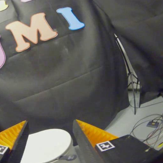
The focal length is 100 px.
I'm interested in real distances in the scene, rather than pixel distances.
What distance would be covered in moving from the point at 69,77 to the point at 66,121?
417 mm

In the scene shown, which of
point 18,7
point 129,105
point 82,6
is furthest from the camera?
point 129,105

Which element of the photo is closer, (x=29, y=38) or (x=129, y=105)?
(x=29, y=38)

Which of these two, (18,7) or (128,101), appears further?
(128,101)

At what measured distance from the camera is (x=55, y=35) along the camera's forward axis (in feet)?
2.383

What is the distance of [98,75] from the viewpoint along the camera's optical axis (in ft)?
2.767

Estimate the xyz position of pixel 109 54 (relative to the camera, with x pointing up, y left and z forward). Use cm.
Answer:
(27.6, -26.8, 88.5)

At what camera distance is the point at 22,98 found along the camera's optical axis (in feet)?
2.209

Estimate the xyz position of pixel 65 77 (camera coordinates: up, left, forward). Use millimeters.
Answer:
(34, 122, 763)

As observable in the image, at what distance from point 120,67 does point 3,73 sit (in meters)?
1.061

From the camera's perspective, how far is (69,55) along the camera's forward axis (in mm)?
770

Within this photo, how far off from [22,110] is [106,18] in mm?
1300

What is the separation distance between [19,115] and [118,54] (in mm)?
1098

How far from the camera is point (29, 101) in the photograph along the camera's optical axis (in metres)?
0.691

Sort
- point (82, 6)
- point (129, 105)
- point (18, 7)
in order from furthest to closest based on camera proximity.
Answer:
point (129, 105), point (82, 6), point (18, 7)

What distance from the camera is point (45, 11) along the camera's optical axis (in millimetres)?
693

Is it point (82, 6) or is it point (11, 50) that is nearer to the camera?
point (11, 50)

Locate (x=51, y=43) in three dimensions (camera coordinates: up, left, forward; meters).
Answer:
(0.345, 0.223, 0.723)

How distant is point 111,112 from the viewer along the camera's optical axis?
36.75 inches

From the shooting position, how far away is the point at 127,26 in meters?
0.756

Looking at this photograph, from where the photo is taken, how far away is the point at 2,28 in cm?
57.7

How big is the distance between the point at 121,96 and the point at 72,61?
653 mm

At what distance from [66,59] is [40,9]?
2.095ft
